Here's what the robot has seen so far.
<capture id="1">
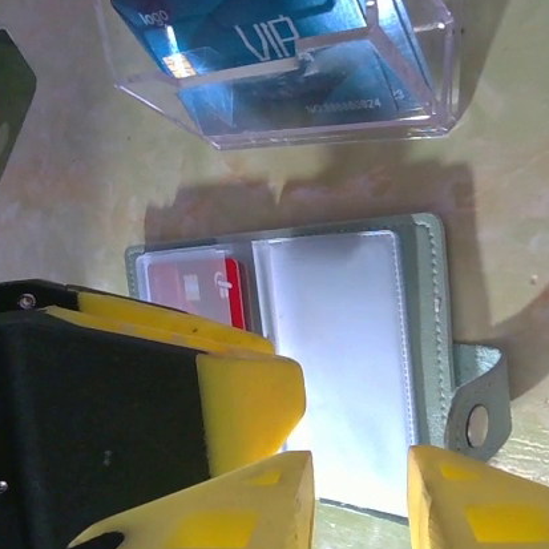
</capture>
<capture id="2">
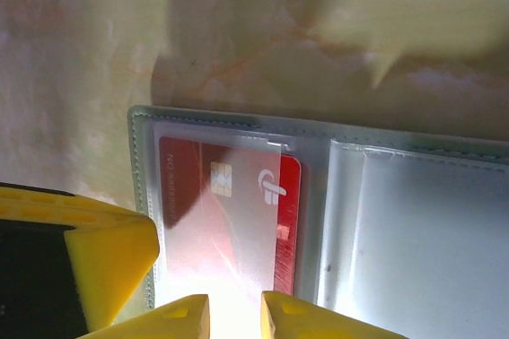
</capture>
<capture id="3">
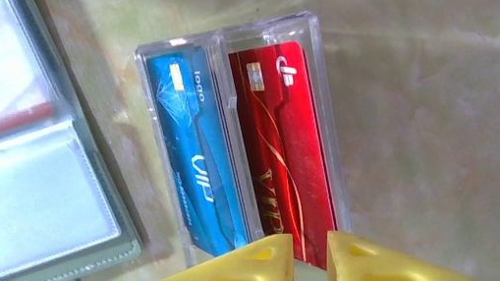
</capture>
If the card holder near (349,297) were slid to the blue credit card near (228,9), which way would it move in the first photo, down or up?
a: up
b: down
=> a
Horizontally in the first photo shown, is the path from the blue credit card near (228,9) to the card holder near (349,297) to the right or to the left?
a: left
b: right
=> b
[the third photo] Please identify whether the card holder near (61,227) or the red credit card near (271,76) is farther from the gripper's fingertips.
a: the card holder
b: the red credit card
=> a
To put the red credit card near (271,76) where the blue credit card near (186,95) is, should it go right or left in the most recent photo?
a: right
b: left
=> b
